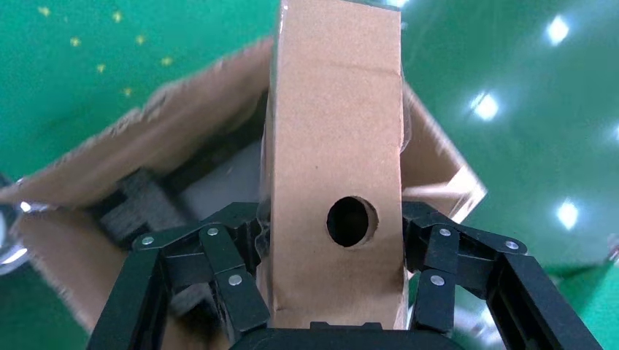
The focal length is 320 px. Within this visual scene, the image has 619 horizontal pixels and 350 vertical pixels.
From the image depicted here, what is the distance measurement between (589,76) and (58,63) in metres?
0.989

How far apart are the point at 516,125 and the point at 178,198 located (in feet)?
2.112

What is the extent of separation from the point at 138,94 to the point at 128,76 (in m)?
0.030

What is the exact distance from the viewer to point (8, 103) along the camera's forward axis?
440 mm

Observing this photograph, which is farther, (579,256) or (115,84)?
(579,256)

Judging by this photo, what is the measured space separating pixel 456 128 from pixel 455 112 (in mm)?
30

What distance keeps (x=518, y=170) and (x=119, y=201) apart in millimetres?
709

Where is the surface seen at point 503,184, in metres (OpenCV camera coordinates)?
(0.374, 0.012, 0.617)

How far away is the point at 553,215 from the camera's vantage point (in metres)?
0.643

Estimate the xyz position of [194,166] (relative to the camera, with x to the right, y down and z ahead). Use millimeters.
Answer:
(-182, -19, 494)

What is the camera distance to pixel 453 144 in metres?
0.599

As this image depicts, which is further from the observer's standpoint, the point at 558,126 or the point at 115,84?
the point at 558,126

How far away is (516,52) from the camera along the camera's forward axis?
635 millimetres

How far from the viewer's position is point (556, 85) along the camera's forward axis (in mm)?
656

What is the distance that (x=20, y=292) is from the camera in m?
0.437

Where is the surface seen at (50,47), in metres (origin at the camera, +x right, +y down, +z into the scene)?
(-0.375, -0.189, 0.453)

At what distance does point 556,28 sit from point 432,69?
0.317m

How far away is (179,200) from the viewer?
1.599 feet

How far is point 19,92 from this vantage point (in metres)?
0.443

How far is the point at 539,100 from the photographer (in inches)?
25.36
